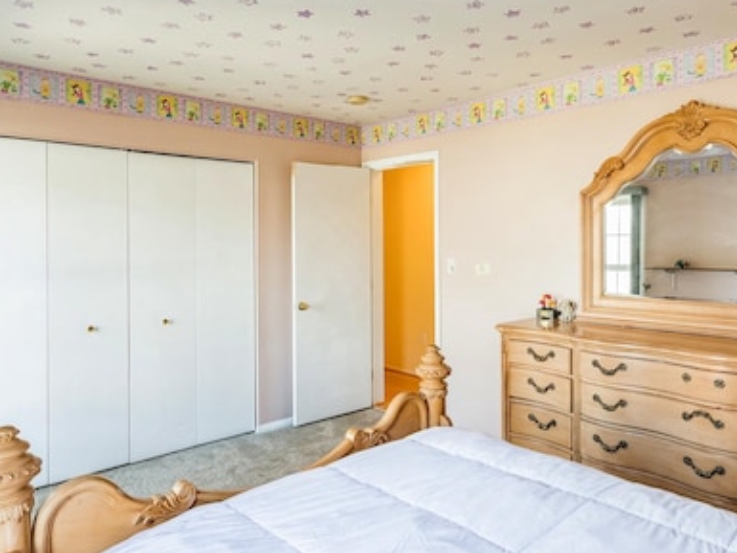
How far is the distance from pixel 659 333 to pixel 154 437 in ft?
10.0

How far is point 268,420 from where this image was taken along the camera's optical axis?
4.28 metres

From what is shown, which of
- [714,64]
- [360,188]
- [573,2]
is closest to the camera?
[573,2]

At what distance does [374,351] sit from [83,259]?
2.33 meters

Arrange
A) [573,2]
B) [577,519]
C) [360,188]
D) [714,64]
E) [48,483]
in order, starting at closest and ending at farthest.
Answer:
[577,519] < [573,2] < [714,64] < [48,483] < [360,188]

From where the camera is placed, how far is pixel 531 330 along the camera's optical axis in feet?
10.0

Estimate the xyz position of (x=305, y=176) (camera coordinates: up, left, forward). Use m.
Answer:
(0.75, 0.47, 4.24)

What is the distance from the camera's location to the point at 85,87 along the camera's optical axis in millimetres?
3380

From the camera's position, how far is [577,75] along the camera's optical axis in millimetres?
3251

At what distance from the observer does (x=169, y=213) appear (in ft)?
12.2

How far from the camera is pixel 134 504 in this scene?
1485 mm

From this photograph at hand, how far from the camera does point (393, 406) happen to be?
2.17m

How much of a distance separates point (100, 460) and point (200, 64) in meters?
2.40

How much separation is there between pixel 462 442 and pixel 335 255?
2.71m

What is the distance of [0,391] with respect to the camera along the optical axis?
10.4 feet

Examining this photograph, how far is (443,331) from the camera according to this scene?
13.6 feet

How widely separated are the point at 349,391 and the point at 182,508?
307 cm

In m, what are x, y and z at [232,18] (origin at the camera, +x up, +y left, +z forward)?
(1.11, 0.58, 2.43)

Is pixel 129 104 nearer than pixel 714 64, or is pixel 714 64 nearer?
pixel 714 64

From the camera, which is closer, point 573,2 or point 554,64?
point 573,2

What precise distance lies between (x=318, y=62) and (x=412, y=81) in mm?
632

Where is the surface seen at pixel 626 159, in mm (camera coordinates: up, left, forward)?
(638, -1409, 3069)

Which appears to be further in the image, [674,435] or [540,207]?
[540,207]
